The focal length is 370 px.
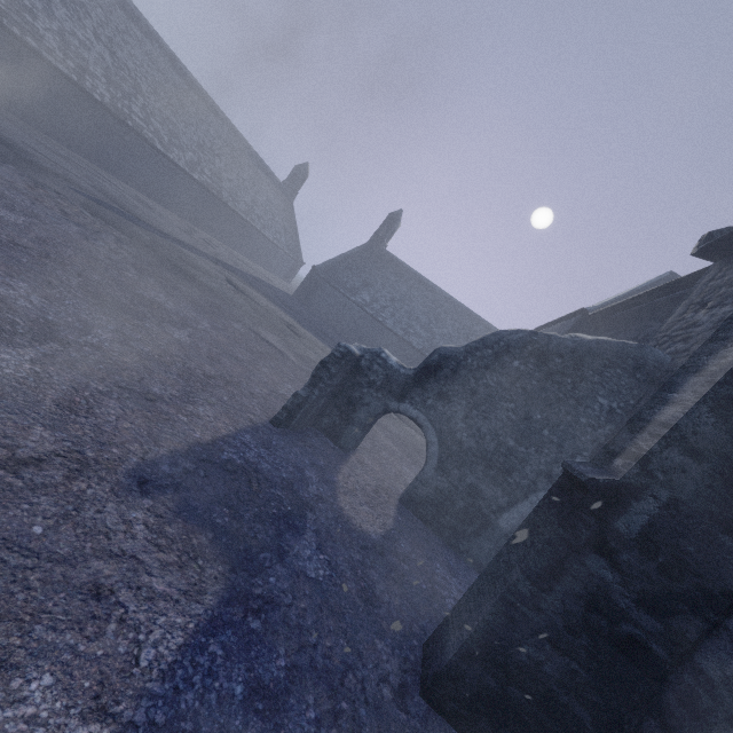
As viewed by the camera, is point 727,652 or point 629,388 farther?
point 629,388

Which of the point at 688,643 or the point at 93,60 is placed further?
the point at 93,60

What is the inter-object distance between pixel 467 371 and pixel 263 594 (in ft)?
15.4

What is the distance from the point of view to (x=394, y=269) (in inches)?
1406

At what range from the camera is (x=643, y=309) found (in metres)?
10.3

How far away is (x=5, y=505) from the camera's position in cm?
223

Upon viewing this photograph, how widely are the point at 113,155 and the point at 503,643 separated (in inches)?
1102

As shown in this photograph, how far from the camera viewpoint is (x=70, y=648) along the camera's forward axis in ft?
6.07

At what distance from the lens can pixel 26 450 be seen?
264 centimetres

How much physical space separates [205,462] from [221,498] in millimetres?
521

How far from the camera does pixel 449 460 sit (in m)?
6.36

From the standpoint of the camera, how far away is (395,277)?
115 feet

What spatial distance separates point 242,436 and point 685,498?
4.54m

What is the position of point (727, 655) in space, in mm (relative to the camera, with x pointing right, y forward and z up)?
(2397, 2432, -1919)

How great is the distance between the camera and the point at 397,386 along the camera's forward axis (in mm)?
6668

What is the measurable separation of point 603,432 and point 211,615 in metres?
5.86

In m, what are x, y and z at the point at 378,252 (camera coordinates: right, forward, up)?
(1.20, 36.66, 11.40)

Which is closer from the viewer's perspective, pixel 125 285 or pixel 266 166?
pixel 125 285

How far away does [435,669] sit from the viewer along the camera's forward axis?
3098 millimetres

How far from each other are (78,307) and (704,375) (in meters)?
6.94

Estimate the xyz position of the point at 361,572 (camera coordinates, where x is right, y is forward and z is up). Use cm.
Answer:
(-6, 400, -224)

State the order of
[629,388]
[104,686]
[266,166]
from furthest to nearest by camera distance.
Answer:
[266,166] → [629,388] → [104,686]

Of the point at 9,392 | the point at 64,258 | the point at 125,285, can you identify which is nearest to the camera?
the point at 9,392
